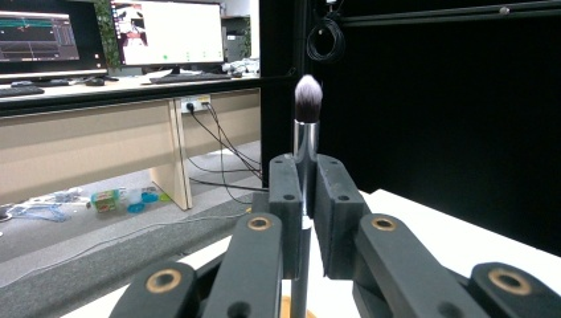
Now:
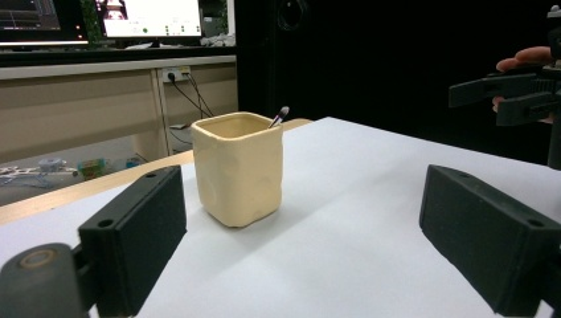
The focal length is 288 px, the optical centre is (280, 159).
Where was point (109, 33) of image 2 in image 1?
[128, 61]
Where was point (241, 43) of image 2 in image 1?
[265, 73]
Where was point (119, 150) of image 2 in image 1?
[136, 177]
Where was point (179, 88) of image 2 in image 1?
[197, 118]
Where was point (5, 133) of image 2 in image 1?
[14, 172]
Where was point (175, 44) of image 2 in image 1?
[196, 70]
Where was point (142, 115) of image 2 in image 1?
[158, 148]
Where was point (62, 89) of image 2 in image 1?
[75, 124]
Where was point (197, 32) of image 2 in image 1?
[219, 57]
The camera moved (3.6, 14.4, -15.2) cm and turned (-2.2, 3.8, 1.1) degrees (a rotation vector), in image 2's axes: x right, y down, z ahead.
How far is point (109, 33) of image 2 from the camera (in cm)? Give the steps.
In image 1: (128, 61)
Lens distortion: small
Without the rotation = (128, 61) rotated by (2.2, -3.8, -1.1) degrees = (98, 48)
Shift in y = 48 - 33 = 15 px
Pixels from centre = 48 - 159 = -111 px
Depth = (focal length * move down - pixels from centre * move ahead) / shift = (288 * 14.4 - (-111) * (-15.2)) / 15 = (4147.2 - 1687.2) / 15 = 2460 / 15 = 164.0 cm
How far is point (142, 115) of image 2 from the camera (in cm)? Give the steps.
In image 1: (158, 148)
Lens distortion: small
Without the rotation = (158, 148) rotated by (2.2, -3.8, -1.1) degrees = (134, 139)
Shift in y = 139 - 115 = 24 px
Pixels from centre = 139 - 159 = -20 px
Depth = (focal length * move down - pixels from centre * move ahead) / shift = (288 * 14.4 - (-20) * (-15.2)) / 24 = (4147.2 - 304) / 24 = 3843.2 / 24 = 160.1 cm
